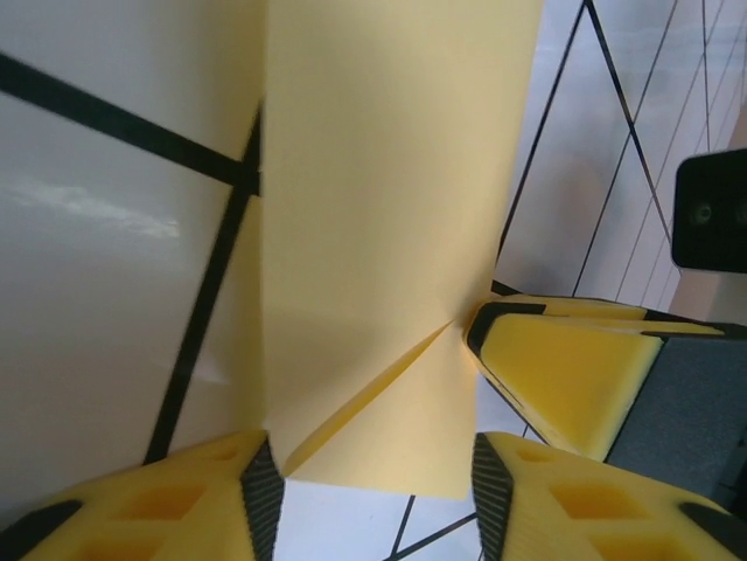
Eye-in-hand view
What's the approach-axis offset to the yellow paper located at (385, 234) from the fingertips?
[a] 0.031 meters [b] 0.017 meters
a
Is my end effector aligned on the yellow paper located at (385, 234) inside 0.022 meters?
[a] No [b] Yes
a
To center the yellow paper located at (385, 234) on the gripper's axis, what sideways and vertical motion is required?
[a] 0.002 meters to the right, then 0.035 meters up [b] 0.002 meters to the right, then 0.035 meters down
a
